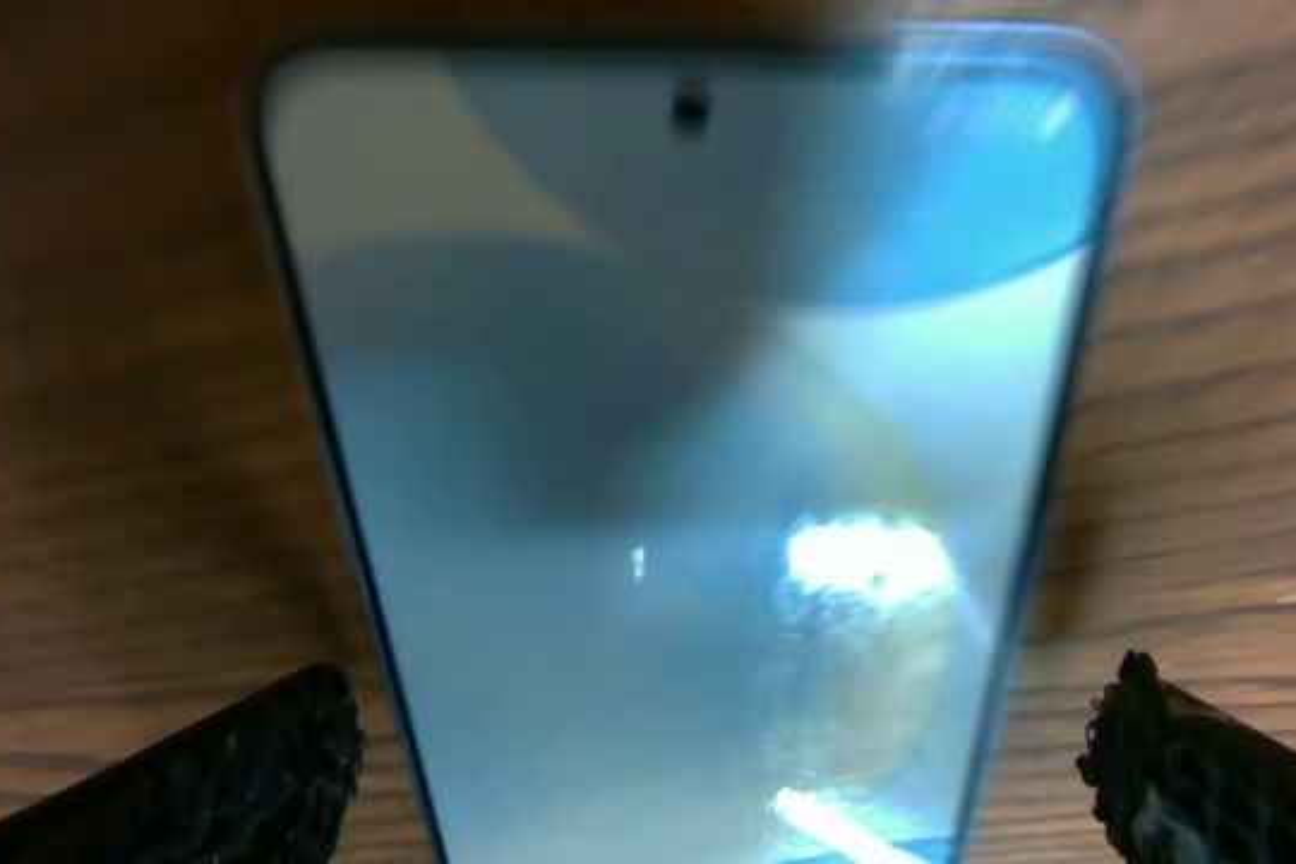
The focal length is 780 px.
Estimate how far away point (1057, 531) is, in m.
0.099
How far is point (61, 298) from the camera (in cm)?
8.1
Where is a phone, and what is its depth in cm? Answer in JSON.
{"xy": [687, 274], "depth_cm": 8.1}
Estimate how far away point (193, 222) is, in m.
0.078
